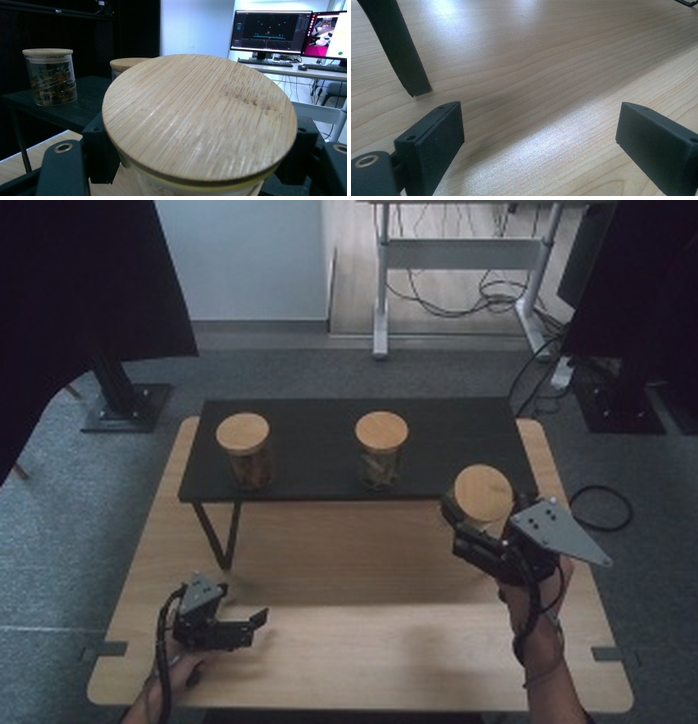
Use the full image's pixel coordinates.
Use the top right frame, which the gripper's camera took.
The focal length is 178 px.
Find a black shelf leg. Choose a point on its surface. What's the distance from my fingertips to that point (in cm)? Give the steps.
Where the fingertips would meet: at (539, 109), depth: about 11.4 cm
Black shelf leg: at (398, 45), depth: about 9.3 cm
Ahead = object depth - fingertip depth = 9.3 - 11.4 = -2.1 cm
Right of the fingertips: about -7.6 cm
Down from the fingertips: about -3.5 cm
Distance = sqrt(ahead^2 + right^2 + down^2) = sqrt((-2.1)^2 + (-7.6)^2 + (-3.5)^2) = 8.6 cm
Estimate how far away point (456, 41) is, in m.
0.17
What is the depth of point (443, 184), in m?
0.10
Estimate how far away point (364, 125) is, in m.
0.11
